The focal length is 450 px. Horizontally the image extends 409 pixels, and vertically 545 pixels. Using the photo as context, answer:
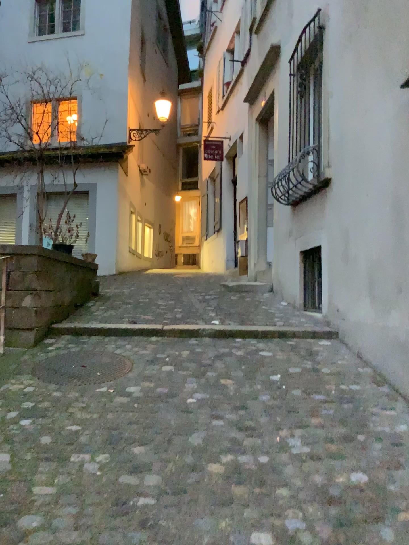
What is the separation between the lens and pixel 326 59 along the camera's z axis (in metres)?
4.63

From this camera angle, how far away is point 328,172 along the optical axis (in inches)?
185

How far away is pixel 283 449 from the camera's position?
2.41 metres

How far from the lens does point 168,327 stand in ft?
14.7

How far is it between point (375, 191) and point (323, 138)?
4.98 ft

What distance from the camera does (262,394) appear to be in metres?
3.09

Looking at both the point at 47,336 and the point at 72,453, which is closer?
the point at 72,453

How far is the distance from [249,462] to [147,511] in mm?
621

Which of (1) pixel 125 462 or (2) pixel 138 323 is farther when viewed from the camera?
(2) pixel 138 323

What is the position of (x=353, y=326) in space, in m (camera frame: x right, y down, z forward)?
(1.31, 0.52, 3.94)

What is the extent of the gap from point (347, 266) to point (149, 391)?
7.19ft

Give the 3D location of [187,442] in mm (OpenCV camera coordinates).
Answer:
(-86, 943, 2418)

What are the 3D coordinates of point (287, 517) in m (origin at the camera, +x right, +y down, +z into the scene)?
(0.35, 1.05, 1.90)

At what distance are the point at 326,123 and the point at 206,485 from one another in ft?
12.7

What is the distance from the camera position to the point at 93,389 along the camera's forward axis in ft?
9.89

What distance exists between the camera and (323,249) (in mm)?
4957

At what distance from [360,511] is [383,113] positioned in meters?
2.68

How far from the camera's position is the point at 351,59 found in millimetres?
4016

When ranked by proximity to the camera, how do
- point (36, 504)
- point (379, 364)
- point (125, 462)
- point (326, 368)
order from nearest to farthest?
1. point (36, 504)
2. point (125, 462)
3. point (379, 364)
4. point (326, 368)

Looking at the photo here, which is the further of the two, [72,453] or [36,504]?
[72,453]

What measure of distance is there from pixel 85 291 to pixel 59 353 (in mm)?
1373

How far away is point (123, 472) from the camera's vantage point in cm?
211

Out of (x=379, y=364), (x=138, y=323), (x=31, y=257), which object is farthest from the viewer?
(x=138, y=323)
